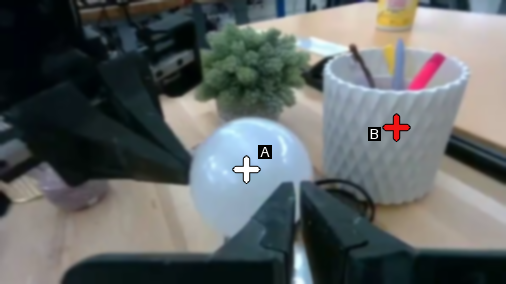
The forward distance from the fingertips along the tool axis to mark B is 11 cm.
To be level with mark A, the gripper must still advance 1 cm.
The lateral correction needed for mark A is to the left.
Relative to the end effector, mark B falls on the right.
